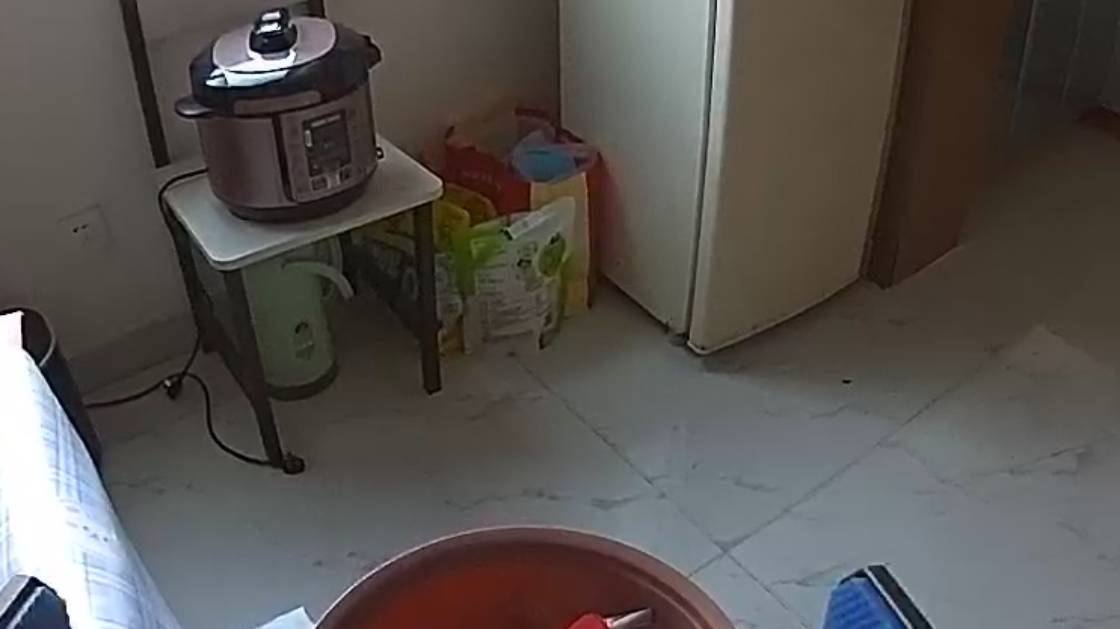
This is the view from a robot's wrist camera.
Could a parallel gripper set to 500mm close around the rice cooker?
yes
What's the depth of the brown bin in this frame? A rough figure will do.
559mm
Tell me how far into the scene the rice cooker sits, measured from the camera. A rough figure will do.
1243mm
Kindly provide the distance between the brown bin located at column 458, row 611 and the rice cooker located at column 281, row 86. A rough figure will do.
875mm
